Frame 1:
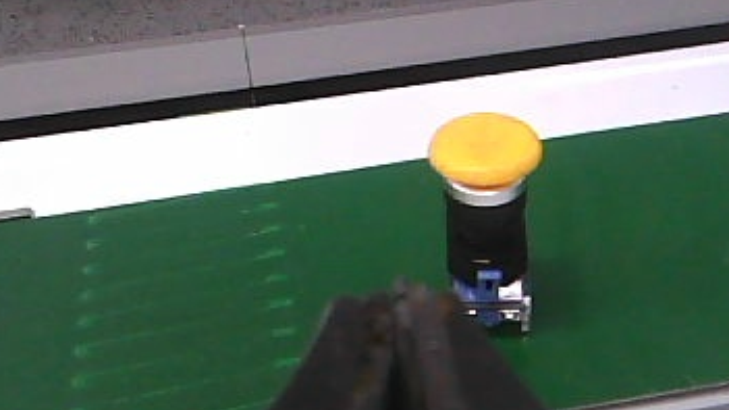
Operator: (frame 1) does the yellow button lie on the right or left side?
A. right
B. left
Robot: A
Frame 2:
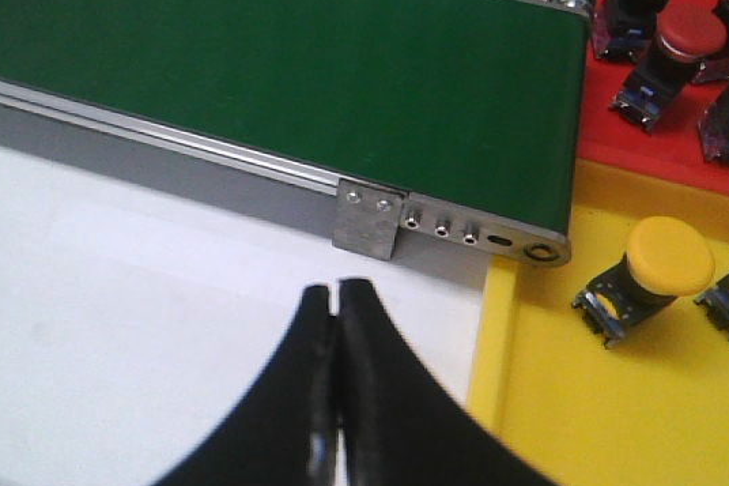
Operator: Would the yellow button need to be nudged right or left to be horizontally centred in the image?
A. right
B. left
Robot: B
